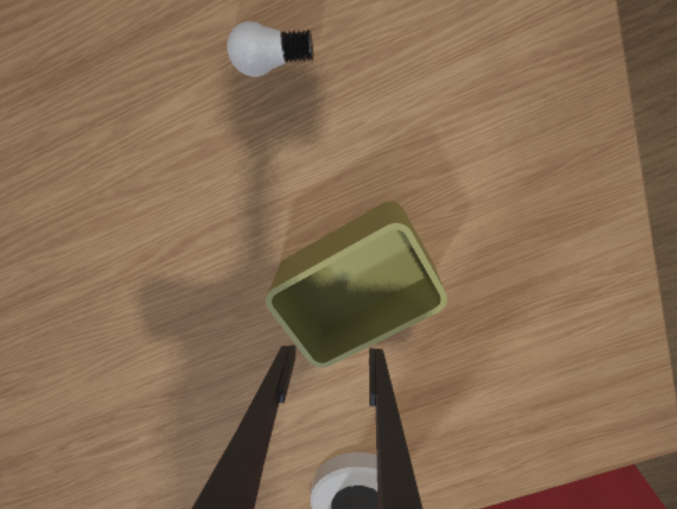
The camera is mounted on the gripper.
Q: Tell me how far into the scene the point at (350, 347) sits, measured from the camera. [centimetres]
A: Approx. 30.2 cm.
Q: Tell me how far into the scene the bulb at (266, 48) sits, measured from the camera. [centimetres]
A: Approx. 25.7 cm.
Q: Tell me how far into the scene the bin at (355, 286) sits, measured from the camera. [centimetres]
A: Approx. 33.4 cm.
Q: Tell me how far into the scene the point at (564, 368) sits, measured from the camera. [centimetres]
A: Approx. 35.8 cm.
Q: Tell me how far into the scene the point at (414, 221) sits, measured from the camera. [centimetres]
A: Approx. 31.6 cm.
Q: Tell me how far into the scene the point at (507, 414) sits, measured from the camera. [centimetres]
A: Approx. 37.8 cm.
